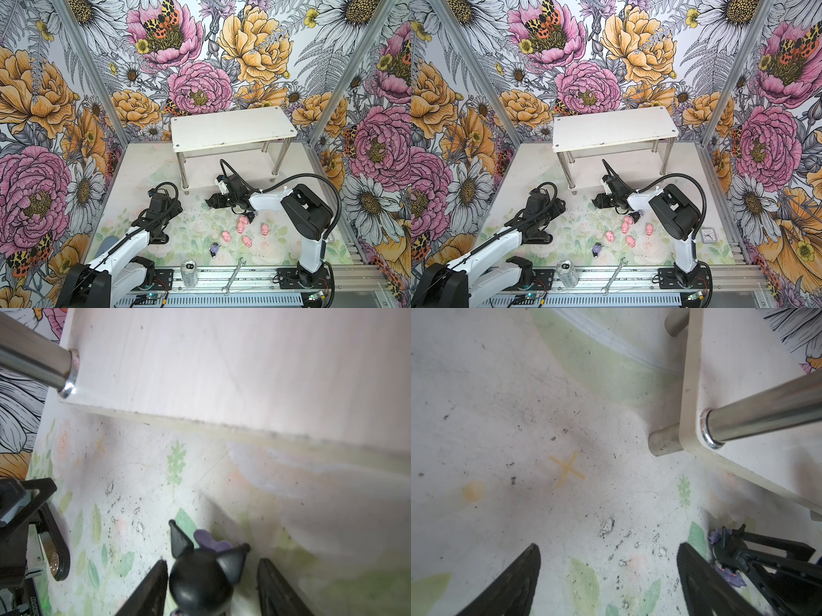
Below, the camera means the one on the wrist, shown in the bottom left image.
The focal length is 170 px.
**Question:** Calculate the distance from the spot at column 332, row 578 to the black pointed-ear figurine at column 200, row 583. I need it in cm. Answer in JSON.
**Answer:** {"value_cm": 6.3}

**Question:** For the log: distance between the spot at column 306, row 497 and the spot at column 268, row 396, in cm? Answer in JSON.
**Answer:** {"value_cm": 6.9}

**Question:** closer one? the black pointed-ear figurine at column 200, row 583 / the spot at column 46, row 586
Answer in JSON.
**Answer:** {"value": "black pointed-ear figurine at column 200, row 583"}

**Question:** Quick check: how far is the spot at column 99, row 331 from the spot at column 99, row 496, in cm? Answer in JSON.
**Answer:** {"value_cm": 17.1}

